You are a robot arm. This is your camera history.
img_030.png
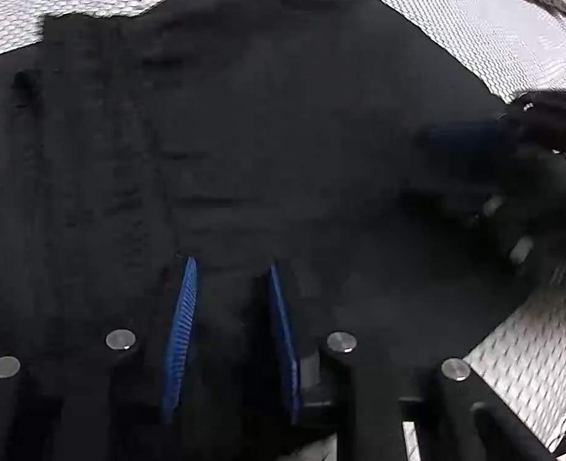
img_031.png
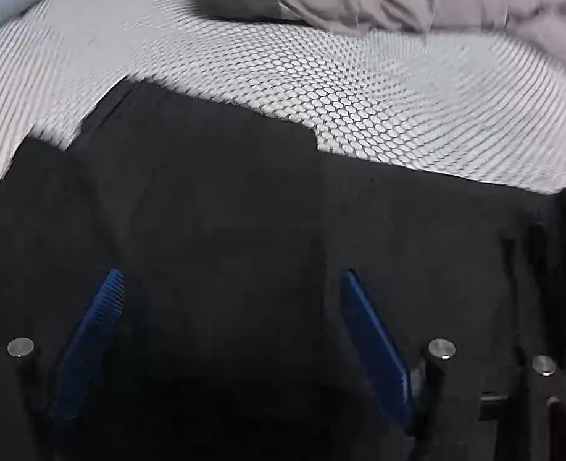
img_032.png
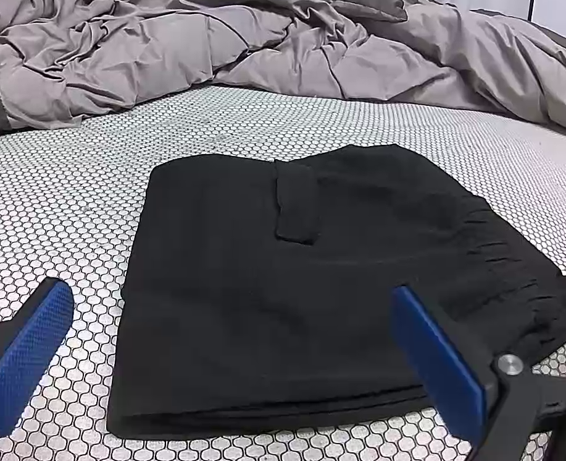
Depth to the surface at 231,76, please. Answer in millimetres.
710 mm

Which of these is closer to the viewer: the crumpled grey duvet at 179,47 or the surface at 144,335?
the surface at 144,335

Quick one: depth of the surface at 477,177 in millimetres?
552 mm

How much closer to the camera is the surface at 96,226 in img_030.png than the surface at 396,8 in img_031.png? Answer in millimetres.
292 mm

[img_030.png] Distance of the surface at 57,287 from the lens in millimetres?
125 mm

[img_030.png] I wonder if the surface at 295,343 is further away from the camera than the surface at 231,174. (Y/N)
N

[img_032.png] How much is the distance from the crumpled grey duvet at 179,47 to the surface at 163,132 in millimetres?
206 mm

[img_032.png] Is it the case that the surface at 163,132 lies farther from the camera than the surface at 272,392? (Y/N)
Y

